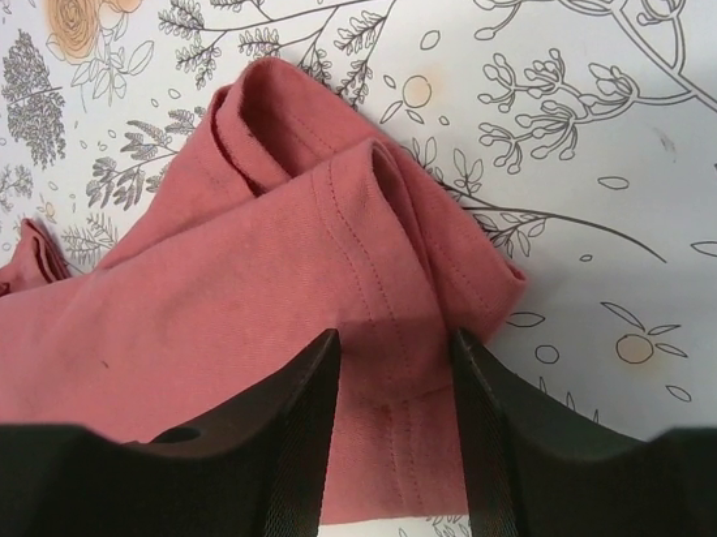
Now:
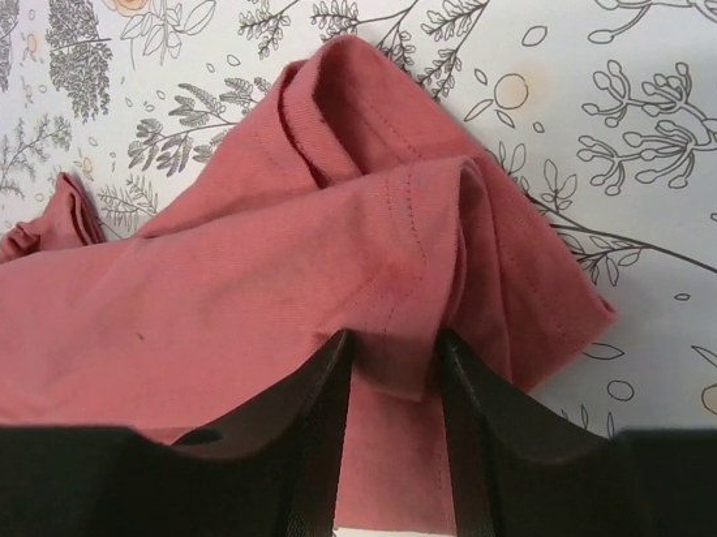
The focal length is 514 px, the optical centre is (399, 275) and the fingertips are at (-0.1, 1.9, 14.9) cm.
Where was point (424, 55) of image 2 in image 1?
[339, 68]
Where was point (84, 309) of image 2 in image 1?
[49, 344]
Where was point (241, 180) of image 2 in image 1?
[189, 202]
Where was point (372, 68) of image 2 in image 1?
[294, 84]
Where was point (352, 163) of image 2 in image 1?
[283, 172]
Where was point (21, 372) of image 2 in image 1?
out of view
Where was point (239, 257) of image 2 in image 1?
[185, 269]
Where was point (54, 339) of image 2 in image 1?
[24, 379]
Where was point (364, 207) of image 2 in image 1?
[293, 204]
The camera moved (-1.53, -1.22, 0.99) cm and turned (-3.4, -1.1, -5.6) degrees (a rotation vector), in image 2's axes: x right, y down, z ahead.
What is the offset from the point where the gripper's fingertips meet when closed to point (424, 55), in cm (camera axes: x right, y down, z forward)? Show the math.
In image 1: (339, 68)
Lens distortion: small
Without the rotation = (339, 68) rotated by (3.4, 1.1, 5.6) degrees = (370, 28)
Shift in x = 370 − 424 = -54 px
Pixels from centre = 370 − 399 = -29 px
Depth = (focal length × move right − pixels from centre × move ahead) / shift = (514 × (-1.53) − (-29) × 0.99) / (-54) = (-786.42 − (-28.71)) / (-54) = -757.71 / (-54) = 14.0 cm
Right of the camera = (x − centre x) × depth / focal length = (424 − 399) × 14.0 / 514 = 0.7 cm
Down from the camera = (y − centre y) × depth / focal length = (55 − 275) × 14.0 / 514 = -6.0 cm
Offset = (right, down, depth) − fingertips = (0.7, -6.0, 14.0) − (-0.1, 1.9, 14.9) = (0.8, -7.9, -0.9) cm
Between the fingers? no
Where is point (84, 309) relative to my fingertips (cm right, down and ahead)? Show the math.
In image 1: (49, 344)
Lens distortion: small
Without the rotation = (49, 344) rotated by (3.4, 1.1, 5.6) degrees = (61, 279)
Shift in y = 279 − 309 = -30 px
Pixels from centre = 279 − 275 = 4 px
Depth = (focal length × move down − pixels from centre × move ahead) / shift = (514 × (-1.22) − 4 × 0.99) / (-30) = (-627.08 − 3.96) / (-30) = -631.04 / (-30) = 21.0 cm
Right of the camera = (x − centre x) × depth / focal length = (84 − 399) × 21.0 / 514 = -12.9 cm
Down from the camera = (y − centre y) × depth / focal length = (309 − 275) × 21.0 / 514 = 1.4 cm
Offset = (right, down, depth) − fingertips = (-12.9, 1.4, 21.0) − (-0.1, 1.9, 14.9) = (-12.8, -0.5, 6.1) cm
Between the fingers? no
